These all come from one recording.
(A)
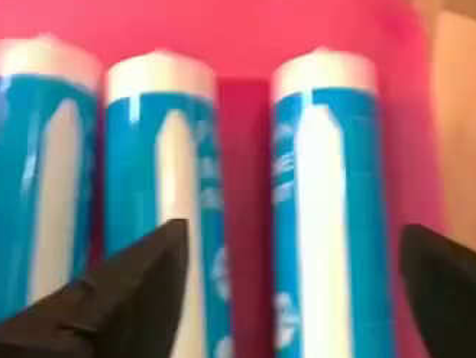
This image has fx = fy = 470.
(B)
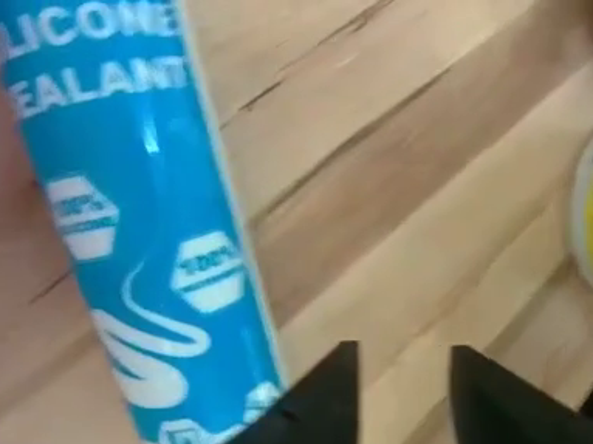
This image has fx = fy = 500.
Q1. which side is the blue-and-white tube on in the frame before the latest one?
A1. right

